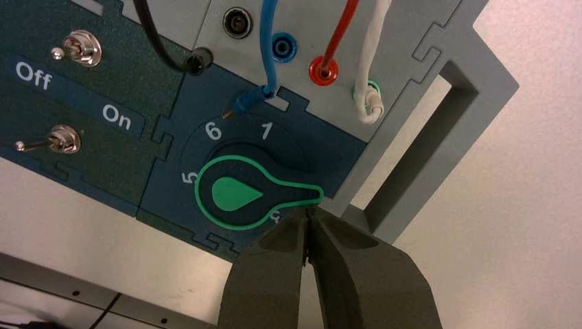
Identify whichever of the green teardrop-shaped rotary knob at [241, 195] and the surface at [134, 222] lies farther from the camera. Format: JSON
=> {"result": "surface at [134, 222]"}
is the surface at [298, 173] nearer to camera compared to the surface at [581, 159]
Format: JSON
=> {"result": true}
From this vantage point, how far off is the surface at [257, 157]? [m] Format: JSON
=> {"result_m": 0.15}
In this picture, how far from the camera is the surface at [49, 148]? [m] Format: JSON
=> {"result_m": 0.17}
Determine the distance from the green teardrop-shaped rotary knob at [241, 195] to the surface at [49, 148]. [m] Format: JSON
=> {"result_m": 0.12}
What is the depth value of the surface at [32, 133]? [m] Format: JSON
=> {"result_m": 0.16}
